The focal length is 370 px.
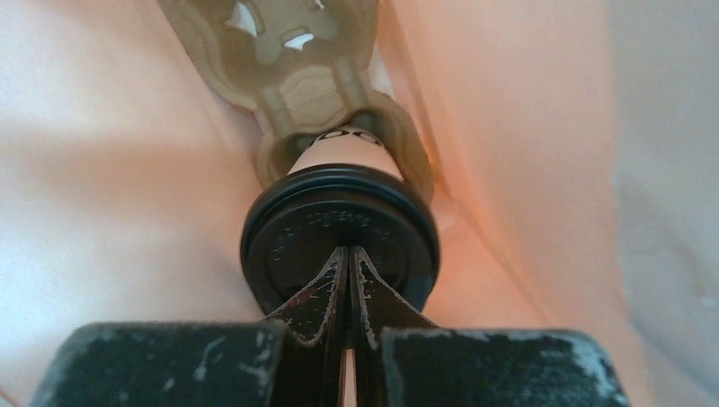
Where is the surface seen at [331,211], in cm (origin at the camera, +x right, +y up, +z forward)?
(-1.0, -0.2, 13.0)

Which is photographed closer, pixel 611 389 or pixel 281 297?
pixel 611 389

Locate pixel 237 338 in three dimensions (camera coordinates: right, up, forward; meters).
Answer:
(-0.011, -0.012, 0.034)

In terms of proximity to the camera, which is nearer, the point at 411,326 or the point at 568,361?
the point at 568,361

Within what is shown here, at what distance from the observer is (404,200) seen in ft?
0.429

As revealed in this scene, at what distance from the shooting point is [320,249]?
0.469ft

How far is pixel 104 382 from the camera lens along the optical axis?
31mm

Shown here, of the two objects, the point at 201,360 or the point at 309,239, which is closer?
the point at 201,360

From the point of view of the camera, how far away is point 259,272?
0.476 ft

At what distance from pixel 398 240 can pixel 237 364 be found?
10.8 cm

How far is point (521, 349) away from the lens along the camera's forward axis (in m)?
0.033

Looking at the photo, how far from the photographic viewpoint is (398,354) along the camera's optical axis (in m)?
0.035

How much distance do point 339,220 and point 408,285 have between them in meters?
0.042

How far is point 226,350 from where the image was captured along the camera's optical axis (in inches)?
1.29

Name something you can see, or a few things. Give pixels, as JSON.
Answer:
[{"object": "tan pulp carrier", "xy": [297, 92]}]

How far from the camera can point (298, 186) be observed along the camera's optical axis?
0.131 m

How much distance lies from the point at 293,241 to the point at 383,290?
0.051m

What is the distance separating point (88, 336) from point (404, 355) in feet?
0.098
